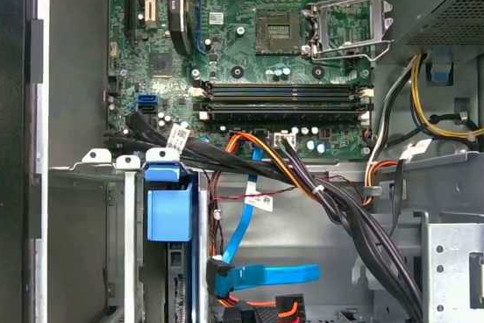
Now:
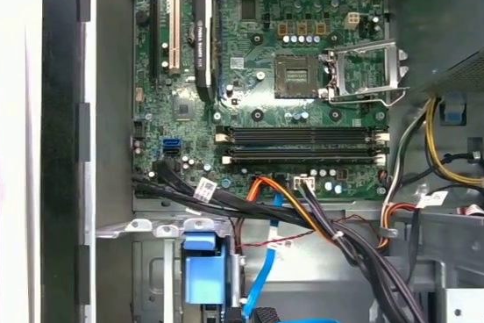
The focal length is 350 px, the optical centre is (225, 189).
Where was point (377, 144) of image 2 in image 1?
[361, 102]
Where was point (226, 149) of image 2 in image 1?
[204, 105]
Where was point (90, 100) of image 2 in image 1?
[44, 16]
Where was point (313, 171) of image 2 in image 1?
[294, 129]
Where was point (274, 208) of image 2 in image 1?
[252, 162]
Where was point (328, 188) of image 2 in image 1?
[310, 147]
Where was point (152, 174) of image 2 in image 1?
[126, 131]
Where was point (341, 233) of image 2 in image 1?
[322, 187]
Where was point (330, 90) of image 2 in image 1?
[313, 47]
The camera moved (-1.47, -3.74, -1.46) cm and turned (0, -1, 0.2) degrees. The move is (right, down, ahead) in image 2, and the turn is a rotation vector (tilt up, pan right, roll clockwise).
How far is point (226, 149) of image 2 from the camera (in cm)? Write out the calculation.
Match in image 1: (204, 105)
Lens distortion: small
Corrected for the turn = (204, 105) rotated by (0, 1, -0.2) degrees = (210, 105)
Parallax in y = 105 - 149 = -44 px
Pixels from centre = 105 - 189 = -84 px
Depth = (focal length * move down - pixels from centre * move ahead) / parallax = (350 * (-3.74) - (-84) * (-1.46)) / (-44) = (-1309 - 122.64) / (-44) = -1431.64 / (-44) = 32.5 cm
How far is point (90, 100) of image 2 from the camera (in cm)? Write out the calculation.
Match in image 1: (44, 16)
Lens distortion: small
Corrected for the turn = (44, 16) rotated by (0, 1, -0.2) degrees = (51, 18)
Parallax in y = 18 - 100 = -82 px
Pixels from centre = 18 - 189 = -171 px
Depth = (focal length * move down - pixels from centre * move ahead) / parallax = (350 * (-3.74) - (-171) * (-1.46)) / (-82) = (-1309 - 249.66) / (-82) = -1558.66 / (-82) = 19.0 cm
